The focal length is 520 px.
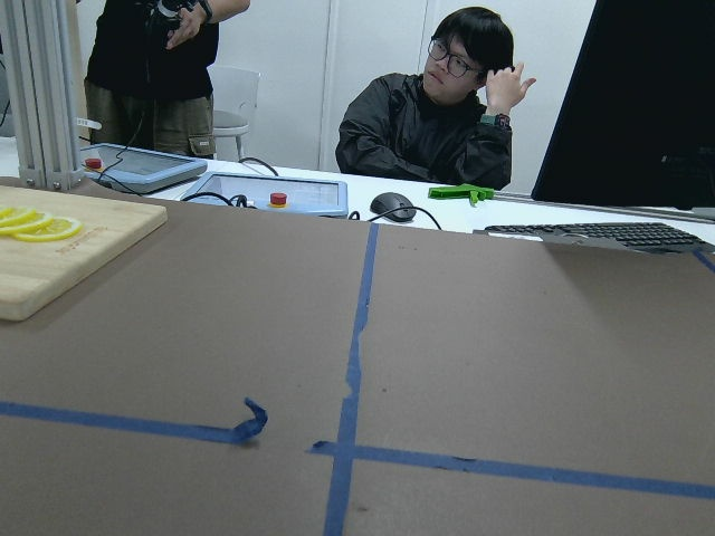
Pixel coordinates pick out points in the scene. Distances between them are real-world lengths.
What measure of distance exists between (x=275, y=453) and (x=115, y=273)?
0.852 ft

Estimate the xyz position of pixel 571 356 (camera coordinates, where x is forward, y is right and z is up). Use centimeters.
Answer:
(39.8, 16.4, -7.0)

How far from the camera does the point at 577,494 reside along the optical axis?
10.62 inches

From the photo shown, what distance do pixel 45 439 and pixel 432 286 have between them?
0.332 m

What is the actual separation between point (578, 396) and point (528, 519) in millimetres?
124

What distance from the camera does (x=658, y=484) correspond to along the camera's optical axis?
28.3 cm

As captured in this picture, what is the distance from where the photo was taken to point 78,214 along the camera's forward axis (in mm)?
523

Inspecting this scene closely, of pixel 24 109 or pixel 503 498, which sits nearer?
pixel 503 498

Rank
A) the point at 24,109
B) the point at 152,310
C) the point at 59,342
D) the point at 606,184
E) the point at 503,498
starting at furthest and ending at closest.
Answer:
1. the point at 606,184
2. the point at 24,109
3. the point at 152,310
4. the point at 59,342
5. the point at 503,498

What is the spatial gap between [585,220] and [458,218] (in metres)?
0.301

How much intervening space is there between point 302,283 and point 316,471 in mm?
224

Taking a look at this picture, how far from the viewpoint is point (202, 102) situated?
5.373 feet

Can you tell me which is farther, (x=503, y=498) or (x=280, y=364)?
(x=280, y=364)

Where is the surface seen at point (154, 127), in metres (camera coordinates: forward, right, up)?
(1.597, -0.632, 0.428)

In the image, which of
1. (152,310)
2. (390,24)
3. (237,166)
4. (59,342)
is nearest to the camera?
(59,342)

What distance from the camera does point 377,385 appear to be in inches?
13.36

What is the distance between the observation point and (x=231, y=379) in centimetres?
33.0

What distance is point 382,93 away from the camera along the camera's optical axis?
1410 mm

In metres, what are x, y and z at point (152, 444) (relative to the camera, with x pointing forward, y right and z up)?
(0.272, -0.109, -0.094)

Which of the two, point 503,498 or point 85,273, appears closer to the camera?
point 503,498

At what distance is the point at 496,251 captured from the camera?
0.599m

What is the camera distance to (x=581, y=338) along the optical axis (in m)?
0.427

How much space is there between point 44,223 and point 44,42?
0.764 feet
